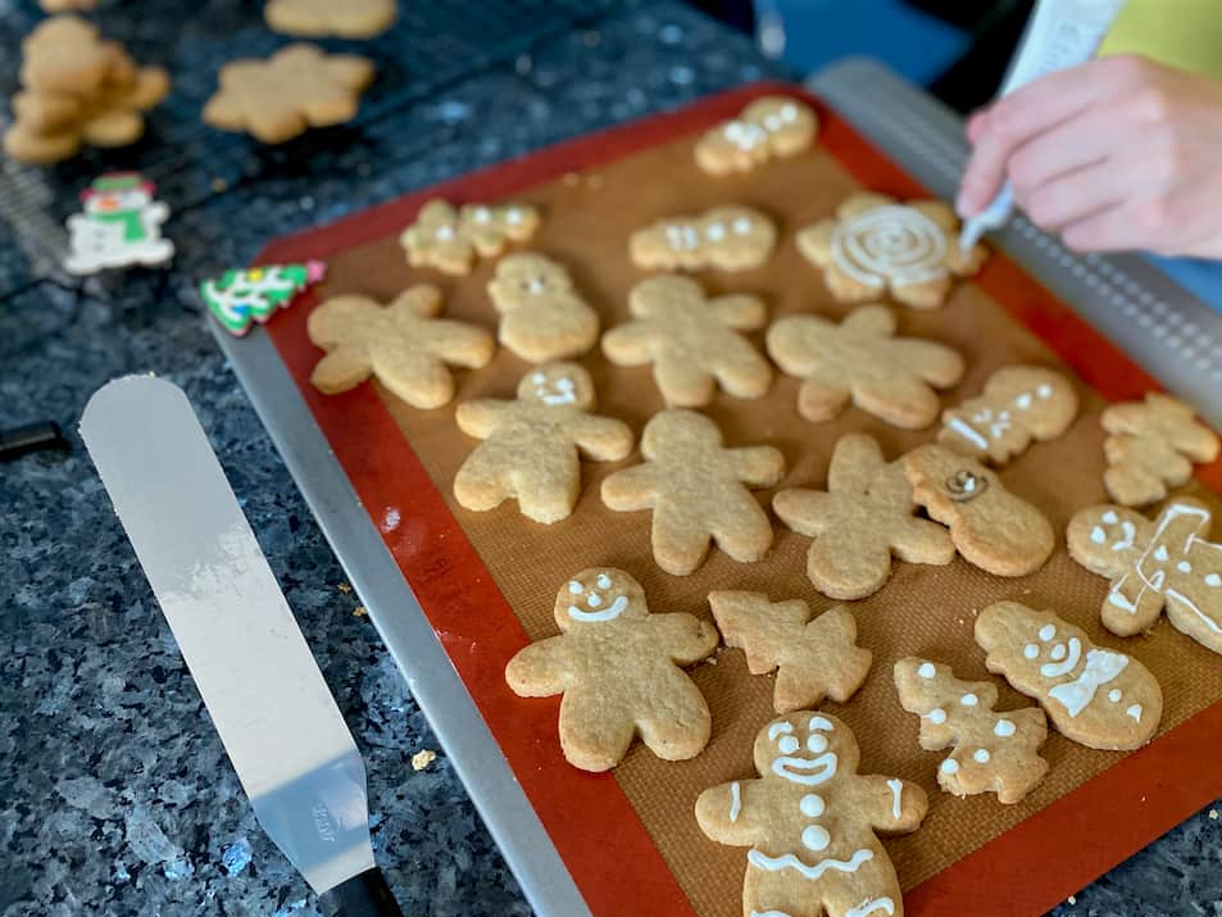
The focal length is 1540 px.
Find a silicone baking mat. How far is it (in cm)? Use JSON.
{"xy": [916, 613], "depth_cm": 57.8}
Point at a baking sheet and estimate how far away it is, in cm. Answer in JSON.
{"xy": [607, 806], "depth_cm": 52.2}
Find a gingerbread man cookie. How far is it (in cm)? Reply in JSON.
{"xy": [814, 836], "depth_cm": 51.0}
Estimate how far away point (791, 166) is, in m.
0.748
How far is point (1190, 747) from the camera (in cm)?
54.9
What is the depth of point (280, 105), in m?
0.729
